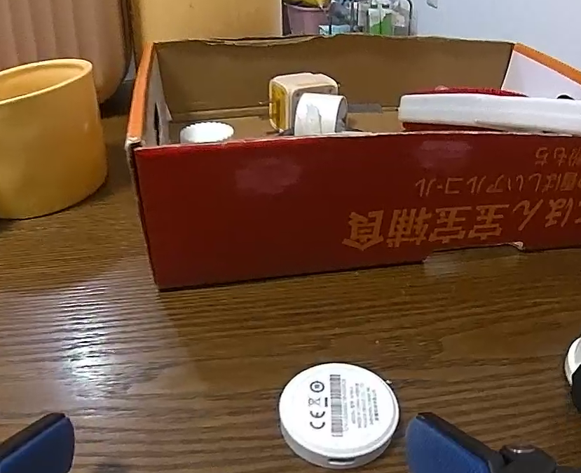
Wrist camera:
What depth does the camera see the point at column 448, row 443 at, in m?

~0.113 meters

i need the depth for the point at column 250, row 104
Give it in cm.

~41.9 centimeters

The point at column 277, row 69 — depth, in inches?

~16.1 inches

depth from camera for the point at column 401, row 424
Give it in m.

~0.173 meters

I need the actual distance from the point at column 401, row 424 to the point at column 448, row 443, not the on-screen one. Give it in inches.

~2.5 inches

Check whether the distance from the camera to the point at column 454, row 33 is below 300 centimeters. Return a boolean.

true

